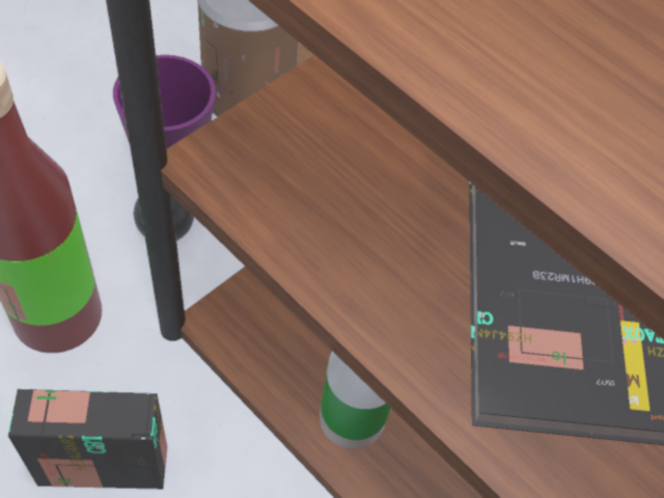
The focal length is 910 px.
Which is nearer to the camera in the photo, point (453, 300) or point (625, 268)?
point (625, 268)

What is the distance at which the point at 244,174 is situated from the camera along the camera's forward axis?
46.2 centimetres

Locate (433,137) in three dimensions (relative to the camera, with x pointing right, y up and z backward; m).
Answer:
(0.030, 0.033, -0.271)

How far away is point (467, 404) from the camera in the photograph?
40.3 cm

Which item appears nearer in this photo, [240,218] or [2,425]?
[240,218]

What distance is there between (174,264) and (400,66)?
293 millimetres

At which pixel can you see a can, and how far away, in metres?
[241, 50], 0.645 metres

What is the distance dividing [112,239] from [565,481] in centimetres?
38.5

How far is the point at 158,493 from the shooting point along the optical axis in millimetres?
557

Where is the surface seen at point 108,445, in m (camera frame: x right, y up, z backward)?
(-0.122, -0.107, -0.494)

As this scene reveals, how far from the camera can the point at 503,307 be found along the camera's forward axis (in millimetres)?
414

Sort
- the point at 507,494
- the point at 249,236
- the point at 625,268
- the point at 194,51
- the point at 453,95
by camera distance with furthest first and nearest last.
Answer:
the point at 194,51 > the point at 249,236 > the point at 507,494 > the point at 453,95 > the point at 625,268

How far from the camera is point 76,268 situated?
0.54m

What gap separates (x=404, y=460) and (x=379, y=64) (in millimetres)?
348

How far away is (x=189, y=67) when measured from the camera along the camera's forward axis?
2.092 feet

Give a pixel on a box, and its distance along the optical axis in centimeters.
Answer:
[90, 438], 48.5 centimeters

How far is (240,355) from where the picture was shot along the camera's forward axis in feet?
1.96

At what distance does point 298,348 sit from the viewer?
1.976 feet
